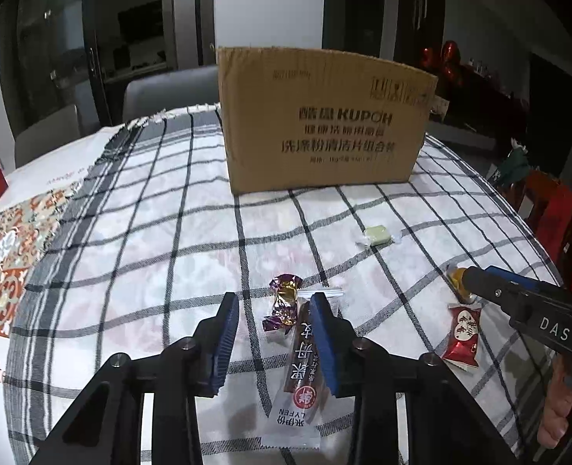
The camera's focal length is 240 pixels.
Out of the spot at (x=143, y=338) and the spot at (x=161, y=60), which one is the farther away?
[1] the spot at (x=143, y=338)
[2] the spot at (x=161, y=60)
[2] the spot at (x=161, y=60)
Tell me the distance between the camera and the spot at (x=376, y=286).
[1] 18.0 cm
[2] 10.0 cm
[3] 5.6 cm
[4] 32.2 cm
[1] 18.0 cm
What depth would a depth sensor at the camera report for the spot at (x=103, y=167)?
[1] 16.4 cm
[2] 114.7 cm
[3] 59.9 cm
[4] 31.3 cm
[4] 31.3 cm
